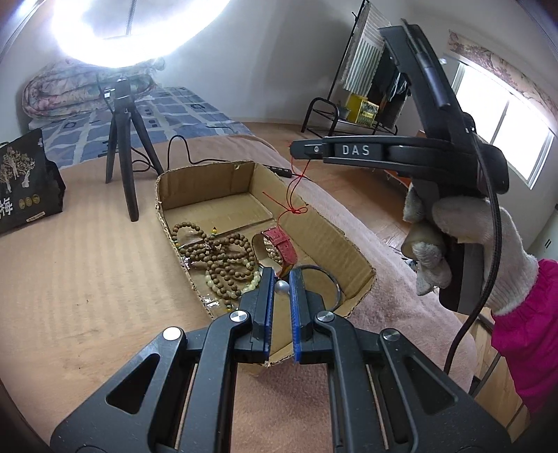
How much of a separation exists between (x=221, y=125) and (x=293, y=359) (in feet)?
2.238

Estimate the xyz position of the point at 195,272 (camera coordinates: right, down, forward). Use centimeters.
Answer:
(-9.6, 6.0, 22.6)

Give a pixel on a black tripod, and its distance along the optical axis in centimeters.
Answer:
(122, 149), 22.6 centimeters

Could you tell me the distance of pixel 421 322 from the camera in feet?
0.815

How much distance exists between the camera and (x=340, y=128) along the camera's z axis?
2.240 m

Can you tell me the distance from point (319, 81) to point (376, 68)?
610mm

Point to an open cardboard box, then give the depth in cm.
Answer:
(208, 177), 30.5 cm

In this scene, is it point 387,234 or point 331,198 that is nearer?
point 331,198

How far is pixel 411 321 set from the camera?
247 mm

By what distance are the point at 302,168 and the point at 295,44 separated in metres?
1.209

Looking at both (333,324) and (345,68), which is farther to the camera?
(345,68)

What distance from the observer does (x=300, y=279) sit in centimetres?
10.7

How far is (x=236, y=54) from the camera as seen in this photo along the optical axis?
4.067ft

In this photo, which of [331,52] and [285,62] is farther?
[331,52]

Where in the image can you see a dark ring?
[329,275]

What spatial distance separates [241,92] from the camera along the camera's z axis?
151.4 cm

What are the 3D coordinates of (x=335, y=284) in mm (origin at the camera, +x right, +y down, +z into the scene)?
(71, 83, 262)

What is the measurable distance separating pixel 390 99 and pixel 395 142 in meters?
2.244

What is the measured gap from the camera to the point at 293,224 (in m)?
0.308

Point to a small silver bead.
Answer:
[282,288]

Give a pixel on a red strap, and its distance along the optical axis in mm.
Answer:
[281,244], 220 mm

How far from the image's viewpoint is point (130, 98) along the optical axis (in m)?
0.207
